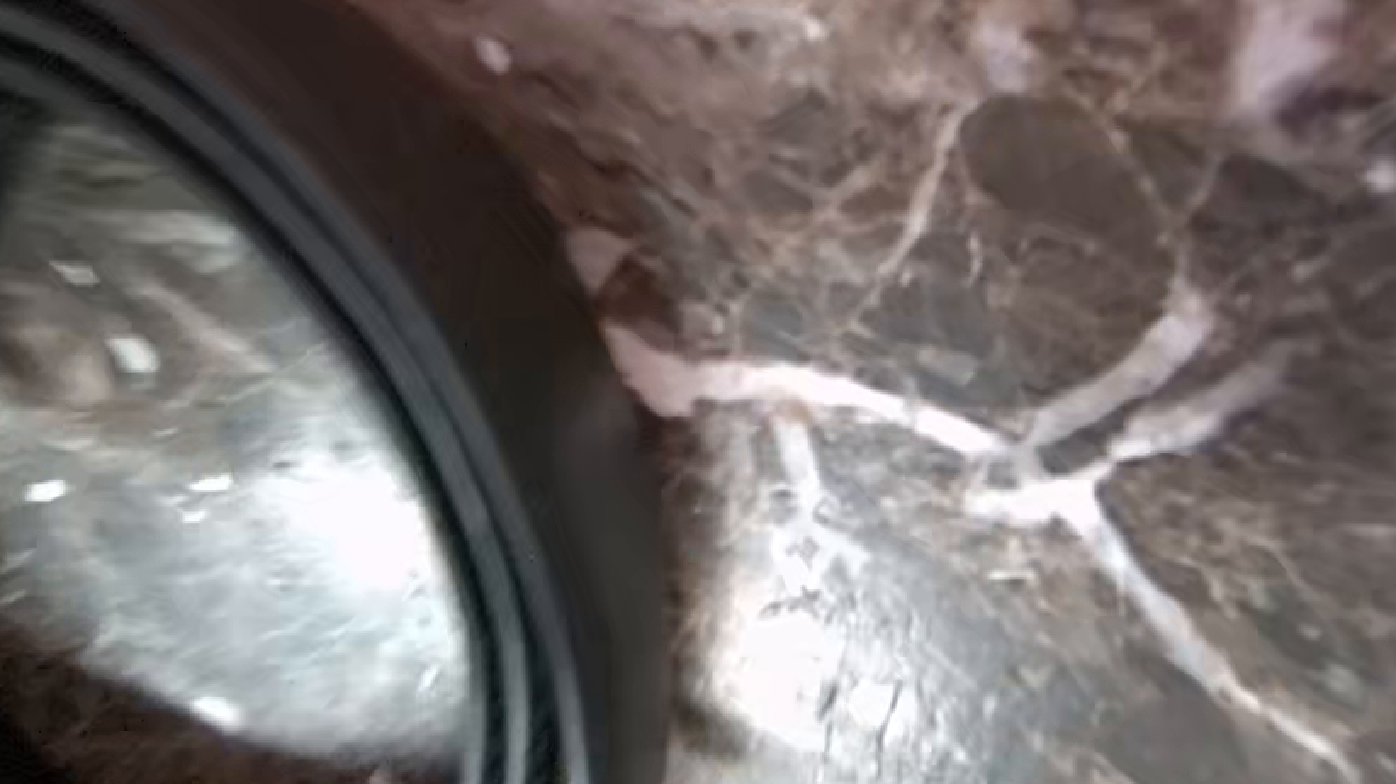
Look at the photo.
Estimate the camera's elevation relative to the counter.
The camera is at 0.131 m.

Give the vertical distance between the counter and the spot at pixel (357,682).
It's 0.000 m up.

